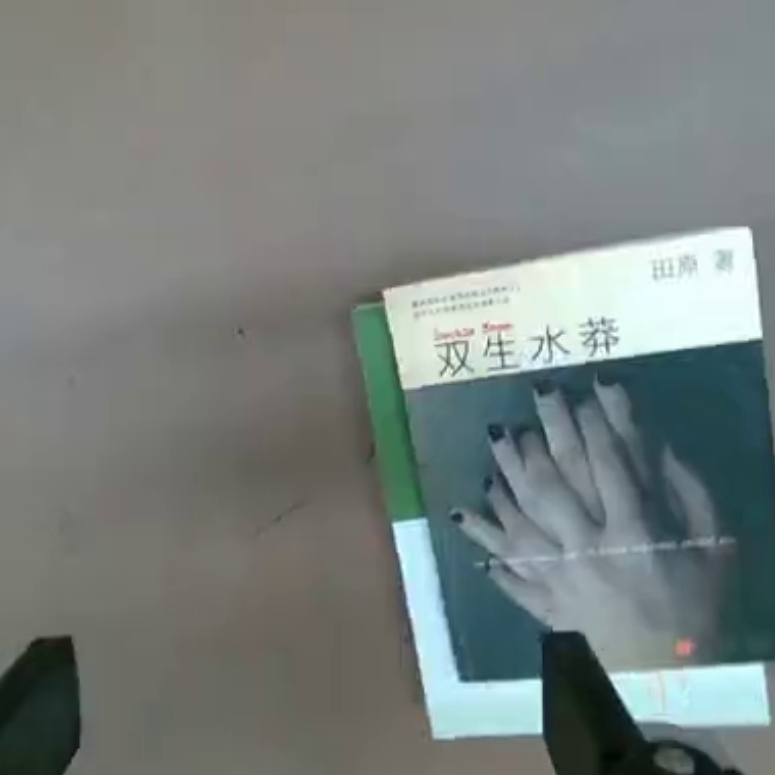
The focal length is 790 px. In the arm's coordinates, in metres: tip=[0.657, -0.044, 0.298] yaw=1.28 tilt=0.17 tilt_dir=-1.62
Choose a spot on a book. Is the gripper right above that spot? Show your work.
Book: at (631, 337)
Spot straight below the gripper: (422, 397)
Offset right in the image ≈ 0.096 m
Offset up in the image ≈ 0.033 m
Image right, in the arm's axes = (cos(yaw), sin(yaw)) = (cos(1.28), sin(1.28)) = (0.287, 0.958)
Image up, in the arm's axes = (-sin(yaw), cos(yaw)) = (-0.958, 0.287)
Move = offset right * image right + offset up * image up = 0.096 * (0.287, 0.958) + 0.033 * (-0.958, 0.287) = (-0.004, 0.101) m
New position = tip + move = (0.657, -0.044) + (-0.004, 0.101) = (0.653, 0.057) m
Length of the move = sqrt((-0.004)^2 + 0.101^2) = 0.101 m
Lined up (within 0.02 m)? 0.101 >= 0.02, so no
